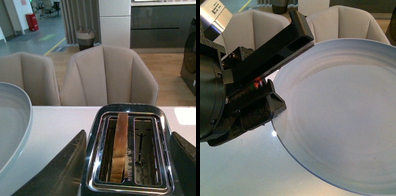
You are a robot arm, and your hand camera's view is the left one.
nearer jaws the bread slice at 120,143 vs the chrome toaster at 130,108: bread slice
